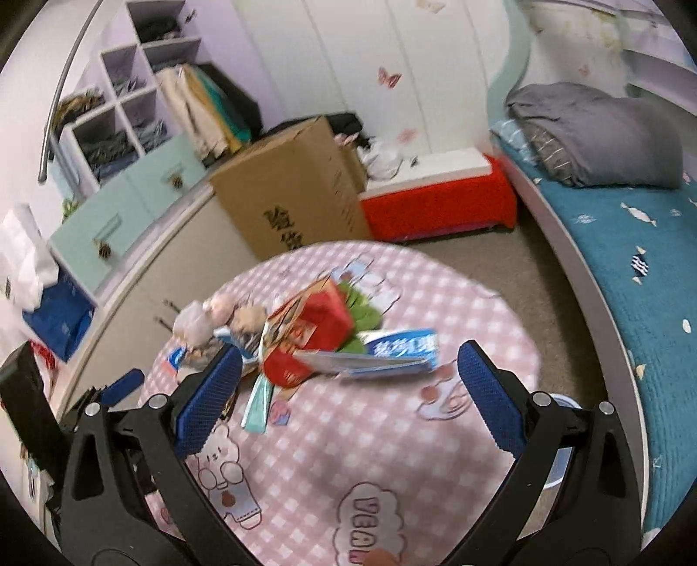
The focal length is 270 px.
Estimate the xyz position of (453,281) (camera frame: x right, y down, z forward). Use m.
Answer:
(0.121, 0.015, 0.298)

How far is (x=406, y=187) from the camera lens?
1.264m

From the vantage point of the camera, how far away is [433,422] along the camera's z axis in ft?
0.641

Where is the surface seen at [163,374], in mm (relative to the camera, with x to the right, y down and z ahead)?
(-325, 185, 357)

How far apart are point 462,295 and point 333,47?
4.727 feet

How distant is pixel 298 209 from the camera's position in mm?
975

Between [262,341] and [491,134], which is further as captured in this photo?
[491,134]

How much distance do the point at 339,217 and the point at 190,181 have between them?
0.664 meters

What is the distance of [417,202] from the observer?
1.255 metres

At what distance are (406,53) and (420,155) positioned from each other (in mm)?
611

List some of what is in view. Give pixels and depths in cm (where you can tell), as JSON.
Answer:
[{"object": "flat blue-and-white packet", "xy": [399, 351]}, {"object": "pink checked cloth", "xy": [392, 457], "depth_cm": 18.4}]

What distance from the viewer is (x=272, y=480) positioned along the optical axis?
19.4cm

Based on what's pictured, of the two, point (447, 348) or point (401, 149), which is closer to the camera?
point (447, 348)

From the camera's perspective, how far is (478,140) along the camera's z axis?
1.287m

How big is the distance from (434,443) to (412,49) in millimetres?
1536

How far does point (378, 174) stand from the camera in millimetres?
1319

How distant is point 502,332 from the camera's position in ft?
0.744

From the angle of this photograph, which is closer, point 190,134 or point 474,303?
point 474,303
